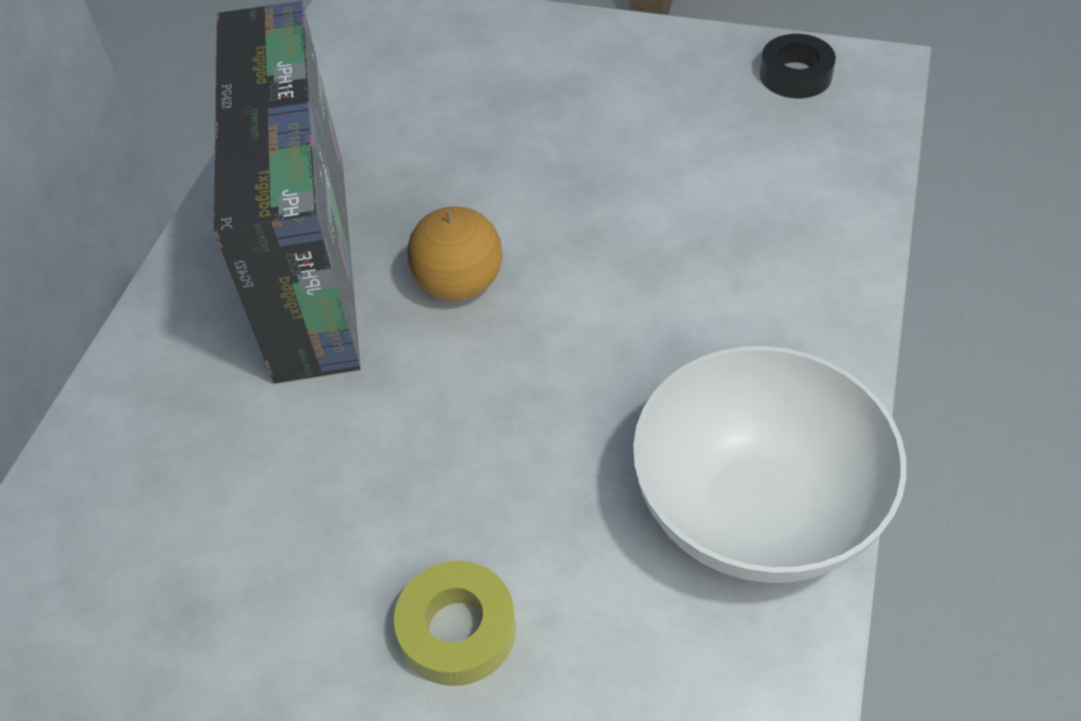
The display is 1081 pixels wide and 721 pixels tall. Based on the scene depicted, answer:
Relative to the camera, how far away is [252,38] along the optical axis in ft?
2.44

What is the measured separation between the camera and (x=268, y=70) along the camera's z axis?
2.373 feet

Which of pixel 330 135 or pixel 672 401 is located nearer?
pixel 672 401

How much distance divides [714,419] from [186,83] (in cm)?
163.8

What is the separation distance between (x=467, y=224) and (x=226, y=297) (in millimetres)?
184

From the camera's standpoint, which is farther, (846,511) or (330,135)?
(330,135)

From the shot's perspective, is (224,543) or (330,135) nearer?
(224,543)

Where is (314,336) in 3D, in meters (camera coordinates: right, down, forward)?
(-0.142, -0.015, 0.722)

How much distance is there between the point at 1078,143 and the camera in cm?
184.6

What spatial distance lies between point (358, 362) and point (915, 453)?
38.53 inches

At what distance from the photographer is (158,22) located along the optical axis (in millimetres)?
2175

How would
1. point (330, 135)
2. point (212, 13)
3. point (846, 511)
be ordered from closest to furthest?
point (846, 511) < point (330, 135) < point (212, 13)

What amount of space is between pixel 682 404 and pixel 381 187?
0.31m

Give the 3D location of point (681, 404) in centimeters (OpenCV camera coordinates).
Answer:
(8.4, 2.6, 68.6)

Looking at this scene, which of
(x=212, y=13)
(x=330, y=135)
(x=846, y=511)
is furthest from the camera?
(x=212, y=13)

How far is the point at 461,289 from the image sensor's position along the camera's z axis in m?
0.76

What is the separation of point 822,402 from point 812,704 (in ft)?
0.58

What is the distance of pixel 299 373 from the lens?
748 millimetres

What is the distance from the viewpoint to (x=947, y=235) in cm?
174.0

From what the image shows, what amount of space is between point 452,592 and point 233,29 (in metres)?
0.39

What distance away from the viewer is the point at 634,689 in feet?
2.02

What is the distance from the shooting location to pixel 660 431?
2.219ft

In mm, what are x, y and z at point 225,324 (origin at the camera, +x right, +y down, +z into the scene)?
(-215, -25, 787)
